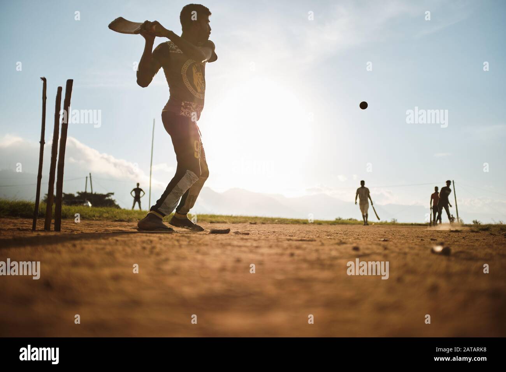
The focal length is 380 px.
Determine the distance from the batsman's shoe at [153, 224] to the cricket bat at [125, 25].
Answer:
Around 1.53 m.
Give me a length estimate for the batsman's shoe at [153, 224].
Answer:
0.26 m end to end.
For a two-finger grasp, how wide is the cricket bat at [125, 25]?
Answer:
Something like 0.10 m.
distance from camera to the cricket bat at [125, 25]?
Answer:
The camera is 2.92 m from the cricket bat at [125, 25].
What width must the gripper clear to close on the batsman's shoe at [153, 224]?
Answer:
Close to 0.12 m.
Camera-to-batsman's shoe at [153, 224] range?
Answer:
2.76 m or so.
